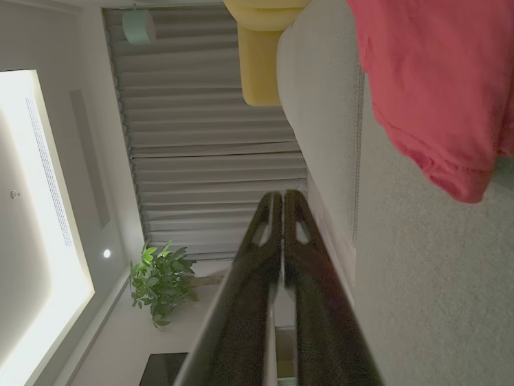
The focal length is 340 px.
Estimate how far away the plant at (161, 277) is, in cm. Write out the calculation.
Physical span ≈ 64.5 cm
Endpoints: (142, 255), (182, 303)
Span in the image = √((182 - 142)² + (303 - 255)²) = 62 px
Depth = focal length · physical span / span in the image = 340 · 64.5 / 62 = 353.7 cm
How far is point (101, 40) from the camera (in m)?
3.41
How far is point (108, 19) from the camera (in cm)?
340.6
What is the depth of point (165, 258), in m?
3.53
